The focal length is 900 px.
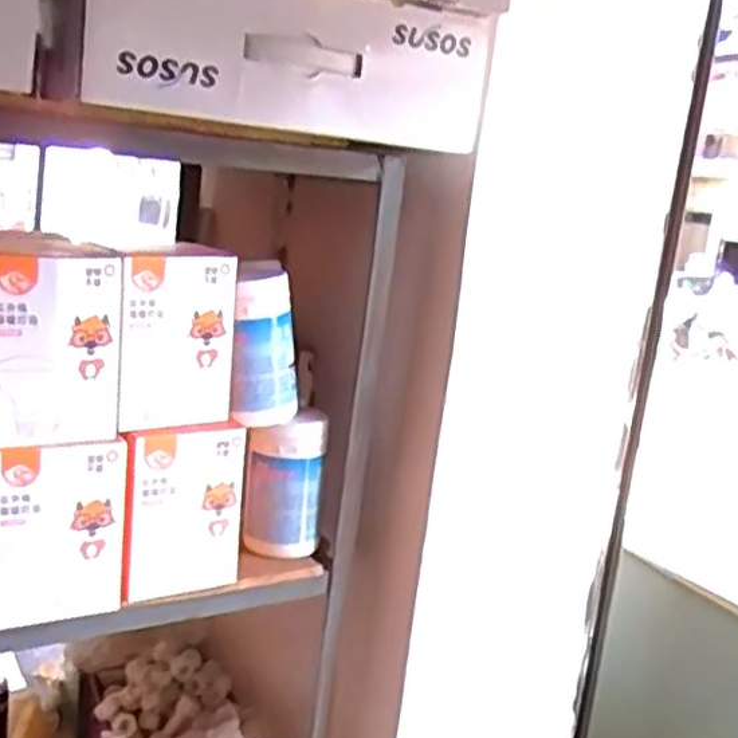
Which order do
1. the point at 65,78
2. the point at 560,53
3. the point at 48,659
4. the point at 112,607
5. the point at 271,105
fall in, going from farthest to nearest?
the point at 48,659 > the point at 560,53 > the point at 112,607 > the point at 271,105 > the point at 65,78

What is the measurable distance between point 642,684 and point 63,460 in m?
0.86

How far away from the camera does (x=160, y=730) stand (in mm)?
1253

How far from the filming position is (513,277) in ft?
3.34

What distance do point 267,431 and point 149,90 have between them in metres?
0.41

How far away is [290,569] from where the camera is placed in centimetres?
101.4

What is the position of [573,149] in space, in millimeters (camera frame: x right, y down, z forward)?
(233, -250, 1031)

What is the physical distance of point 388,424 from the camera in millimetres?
1052

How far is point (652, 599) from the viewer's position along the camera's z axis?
4.097 ft

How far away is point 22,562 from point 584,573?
2.309ft

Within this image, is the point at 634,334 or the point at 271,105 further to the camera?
the point at 634,334

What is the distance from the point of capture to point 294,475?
1.01 metres

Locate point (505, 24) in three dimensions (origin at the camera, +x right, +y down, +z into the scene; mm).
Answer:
(142, -360, 940)

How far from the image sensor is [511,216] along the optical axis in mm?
986

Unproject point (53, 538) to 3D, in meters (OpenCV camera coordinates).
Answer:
(-0.289, 0.155, 0.818)

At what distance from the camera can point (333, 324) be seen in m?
1.22

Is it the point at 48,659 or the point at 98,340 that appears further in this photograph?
the point at 48,659

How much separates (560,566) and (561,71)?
1.993 feet

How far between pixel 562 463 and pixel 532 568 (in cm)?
14.3

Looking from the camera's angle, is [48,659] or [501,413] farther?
[48,659]

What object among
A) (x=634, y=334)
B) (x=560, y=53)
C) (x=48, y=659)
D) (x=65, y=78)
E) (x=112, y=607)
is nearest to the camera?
(x=65, y=78)

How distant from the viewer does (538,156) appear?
99.3cm

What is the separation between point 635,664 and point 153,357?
2.679 ft
